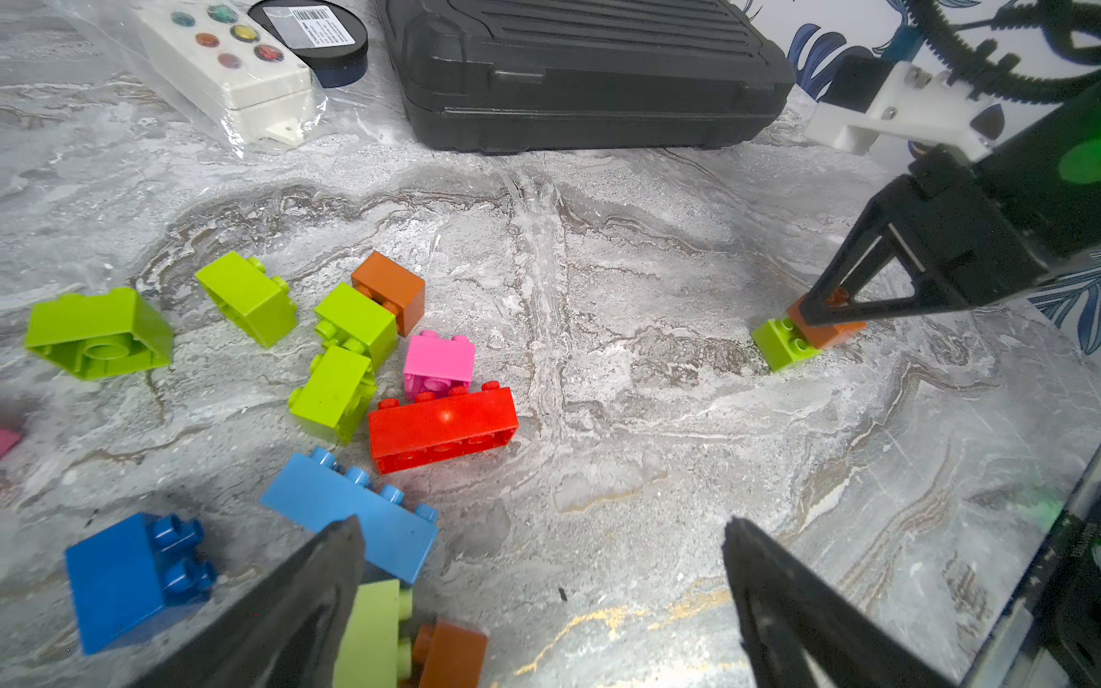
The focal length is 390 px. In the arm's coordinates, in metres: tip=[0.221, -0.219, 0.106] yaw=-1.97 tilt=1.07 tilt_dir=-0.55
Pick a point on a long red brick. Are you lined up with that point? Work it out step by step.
Long red brick: at (444, 428)
Going straight down, the gripper lands at: (483, 566)
Offset right in the picture ≈ -0.027 m
Offset up in the picture ≈ 0.047 m
Picture right, in the arm's axes = (cos(yaw), sin(yaw)) = (cos(-1.97), sin(-1.97)) = (-0.389, -0.921)
Picture up, in the arm's axes = (-sin(yaw), cos(yaw)) = (0.921, -0.389)
Move = offset right × picture right + offset up × picture up = -0.027 × (-0.389, -0.921) + 0.047 × (0.921, -0.389) = (0.054, 0.007) m
Goal = tip + move = (0.221, -0.219) + (0.054, 0.007) = (0.275, -0.212) m
Distance to move = √(0.054² + 0.007²) = 0.054 m
Lined up (within 0.02 m)? 0.054 ≥ 0.02, so no
